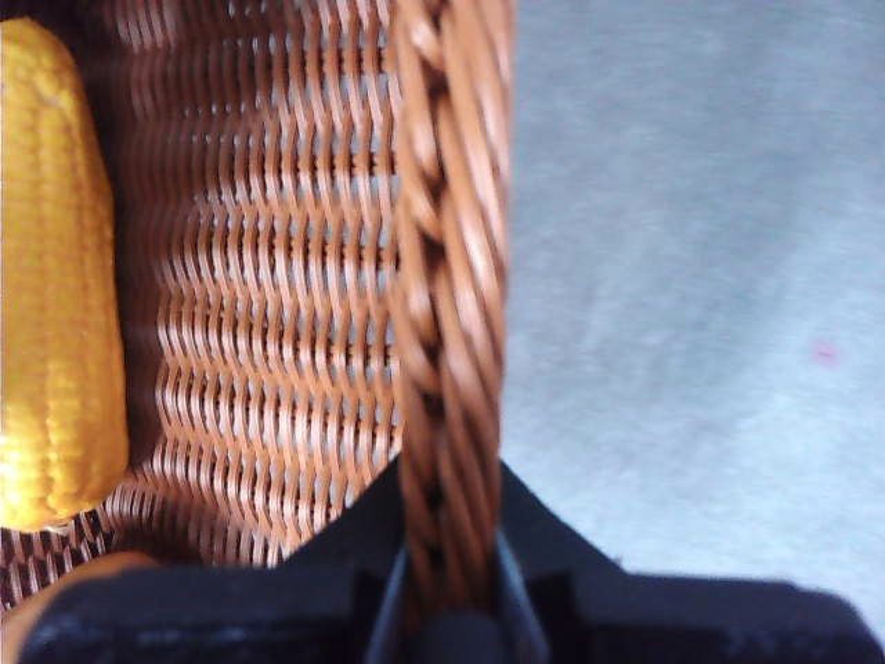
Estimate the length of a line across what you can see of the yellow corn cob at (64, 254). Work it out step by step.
Real size ≈ 15.1 cm
Endpoints: (64, 46), (64, 524)
Apparent size = 524 - 46 = 478 px
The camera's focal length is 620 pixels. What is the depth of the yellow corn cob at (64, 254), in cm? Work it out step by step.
Depth = focal length · real size / apparent size = 620 · 15.1 / 478 = 19.6 cm
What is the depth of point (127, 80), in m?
0.207
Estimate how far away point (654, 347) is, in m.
0.285
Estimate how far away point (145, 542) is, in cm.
22.3
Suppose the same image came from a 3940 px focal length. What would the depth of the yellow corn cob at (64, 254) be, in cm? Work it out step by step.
Depth = focal length · real size / apparent size = 3940 · 15.1 / 478 = 124.5 cm
